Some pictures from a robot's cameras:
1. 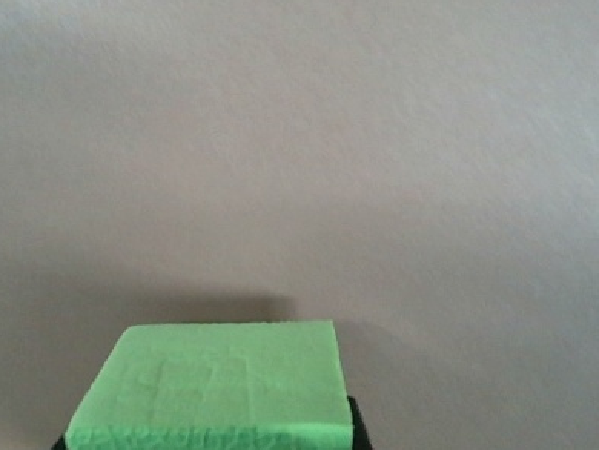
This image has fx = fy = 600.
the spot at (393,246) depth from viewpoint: 19.5 cm
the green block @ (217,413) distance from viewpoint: 12.5 cm
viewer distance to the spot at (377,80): 18.4 cm
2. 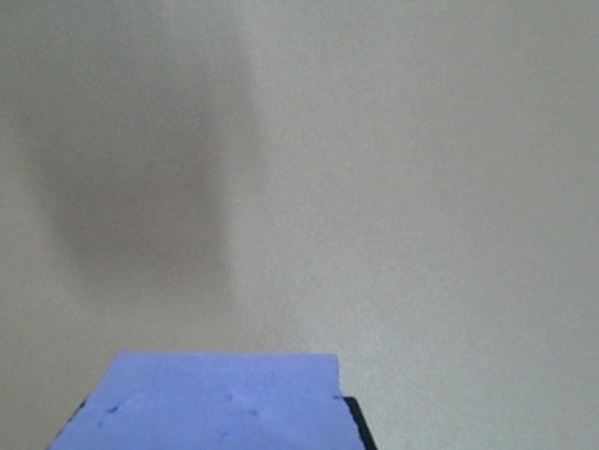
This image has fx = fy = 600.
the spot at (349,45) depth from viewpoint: 26.1 cm
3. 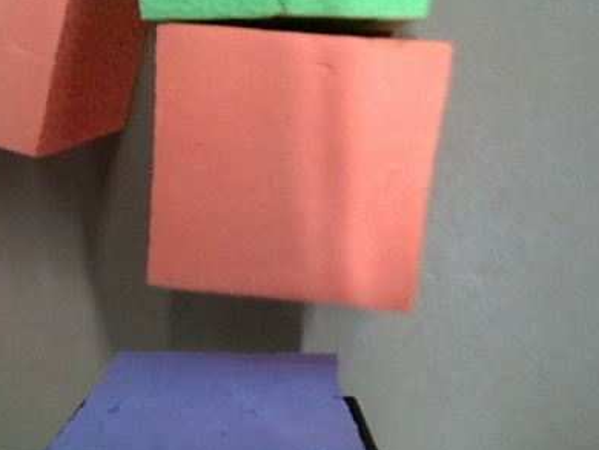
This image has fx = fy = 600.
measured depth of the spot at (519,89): 17.7 cm
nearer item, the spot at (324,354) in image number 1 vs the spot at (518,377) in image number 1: the spot at (324,354) in image number 1
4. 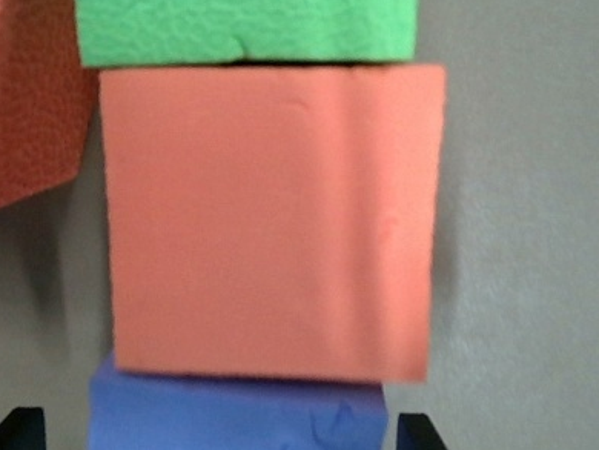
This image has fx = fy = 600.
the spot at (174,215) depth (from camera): 10.8 cm
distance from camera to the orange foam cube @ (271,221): 10.8 cm
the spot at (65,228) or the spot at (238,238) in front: the spot at (238,238)
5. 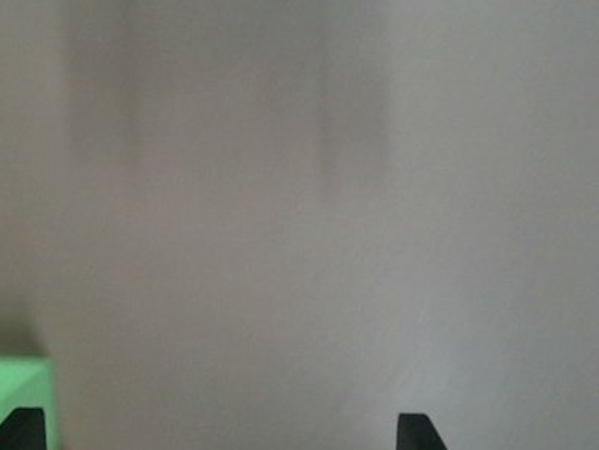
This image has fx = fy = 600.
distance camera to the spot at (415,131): 30.0 cm
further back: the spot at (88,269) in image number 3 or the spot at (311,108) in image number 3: the spot at (88,269) in image number 3
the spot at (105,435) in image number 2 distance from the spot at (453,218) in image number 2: 20.0 cm
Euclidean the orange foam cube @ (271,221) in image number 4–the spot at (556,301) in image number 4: 10.1 cm
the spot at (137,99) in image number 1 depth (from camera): 18.2 cm
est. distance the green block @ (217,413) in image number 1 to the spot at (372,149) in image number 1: 9.8 cm
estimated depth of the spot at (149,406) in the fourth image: 11.8 cm
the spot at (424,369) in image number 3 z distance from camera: 20.3 cm
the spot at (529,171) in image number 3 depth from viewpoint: 18.3 cm
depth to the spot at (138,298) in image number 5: 32.2 cm
